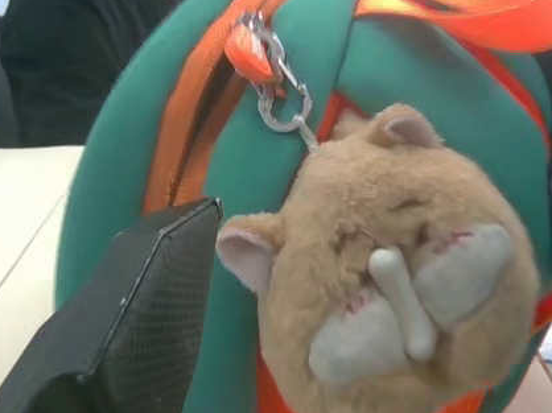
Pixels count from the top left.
What width must the gripper clear to close on the plush toy at (391, 273)? Use m. Answer in JSON.
Answer:
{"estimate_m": 0.065}
How far from the camera would you say the plush toy at (391, 273) is? Use m. Answer in JSON.
Answer:
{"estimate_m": 0.108}
